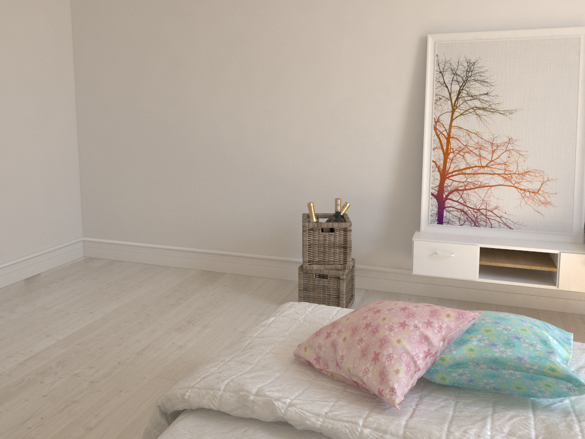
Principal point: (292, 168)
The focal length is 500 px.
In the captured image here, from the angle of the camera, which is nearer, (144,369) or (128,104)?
(144,369)

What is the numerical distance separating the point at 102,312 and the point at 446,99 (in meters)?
2.35

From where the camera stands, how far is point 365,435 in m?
1.00

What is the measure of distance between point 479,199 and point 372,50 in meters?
1.11

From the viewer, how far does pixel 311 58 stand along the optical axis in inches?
128

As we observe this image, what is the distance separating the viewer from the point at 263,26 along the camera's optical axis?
3339mm

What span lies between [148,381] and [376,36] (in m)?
2.27

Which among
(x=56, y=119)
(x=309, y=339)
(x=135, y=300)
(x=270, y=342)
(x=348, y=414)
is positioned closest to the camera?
(x=348, y=414)

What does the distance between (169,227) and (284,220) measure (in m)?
0.92

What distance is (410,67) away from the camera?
3.06 m

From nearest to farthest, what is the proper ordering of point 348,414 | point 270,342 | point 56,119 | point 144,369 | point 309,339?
point 348,414, point 309,339, point 270,342, point 144,369, point 56,119

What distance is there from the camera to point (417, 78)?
3051 millimetres

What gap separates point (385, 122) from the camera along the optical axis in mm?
3144

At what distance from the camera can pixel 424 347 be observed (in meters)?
1.18

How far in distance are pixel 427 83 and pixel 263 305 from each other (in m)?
1.64

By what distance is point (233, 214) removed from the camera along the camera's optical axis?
3.57 metres

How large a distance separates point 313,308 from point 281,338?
0.77 feet

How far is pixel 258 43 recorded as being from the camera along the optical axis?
3364mm

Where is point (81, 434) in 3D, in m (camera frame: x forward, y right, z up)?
(1.83, -0.77, -0.96)

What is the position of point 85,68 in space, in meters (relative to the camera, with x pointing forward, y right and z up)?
(3.85, -1.58, 0.77)

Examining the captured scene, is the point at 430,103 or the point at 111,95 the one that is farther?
the point at 111,95

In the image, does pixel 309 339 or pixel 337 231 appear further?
pixel 337 231

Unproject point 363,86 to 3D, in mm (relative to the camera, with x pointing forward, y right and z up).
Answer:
(3165, 447, 519)
